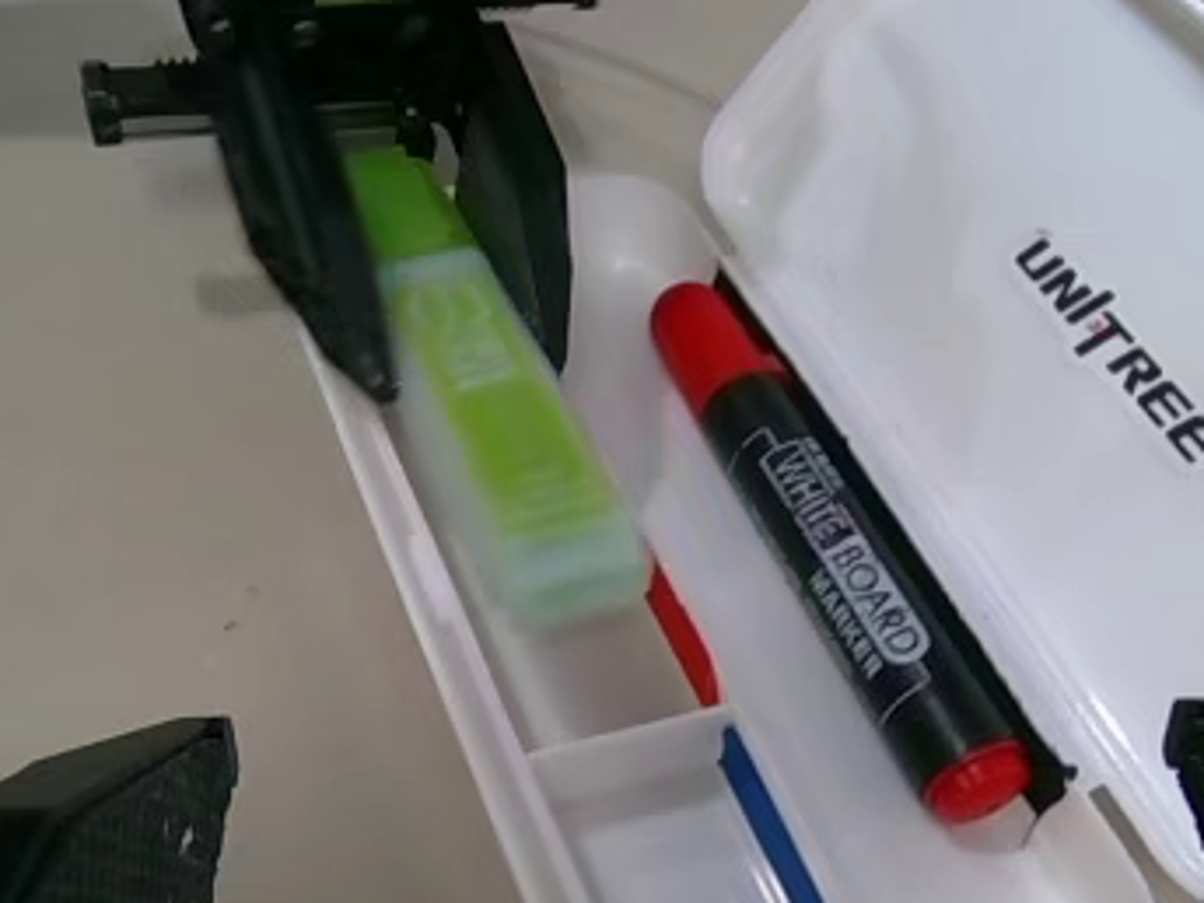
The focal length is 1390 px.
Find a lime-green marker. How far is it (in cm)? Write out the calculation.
Pixel: (512, 474)
Edge pixels: (401, 429), (539, 352)
Size in pixels = √((539 - 401)² + (429 - 352)²) = 158 px
Real size ≈ 2.8 cm
Depth = focal length · real size / size in pixels = 1390 · 2.8 / 158 = 24.6 cm
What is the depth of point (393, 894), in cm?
21.0
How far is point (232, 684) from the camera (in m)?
0.230
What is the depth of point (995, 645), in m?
0.231
